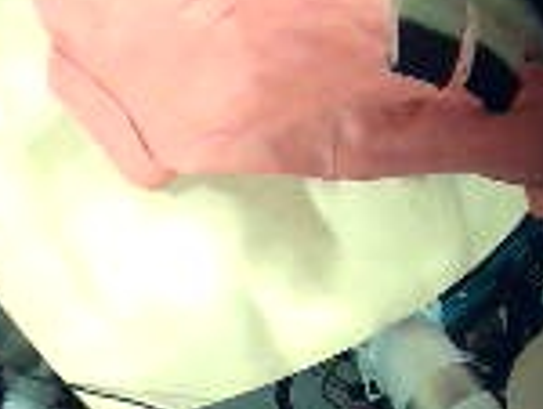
What's the depth of the surface at (77, 135) in this frame? Use centimetres. Reply in plain English. Roughly 21.6 cm.
How far apart are the surface at (142, 334) and the surface at (342, 349) in real space, point to point? Use centimetres. Reply in plain English. They're about 22.8 cm apart.
In this photo, does the surface at (142, 334) lie less than 10 cm from the point the shot was taken from? No.
Depth ordering question: the surface at (63, 146) in front of the surface at (266, 381) relative to the camera? Yes.
From this vantage point, how far off is the surface at (233, 334)? Use centimetres. Reply in plain English. That's 27.1 cm.
dist the surface at (157, 309) to the surface at (266, 381)? Use centimetres. Reply in plain English. Roughly 15.8 cm.
Tell me which of the surface at (157, 309) and the surface at (342, 349) sits nearer to the lens. Reply in plain English. The surface at (157, 309).
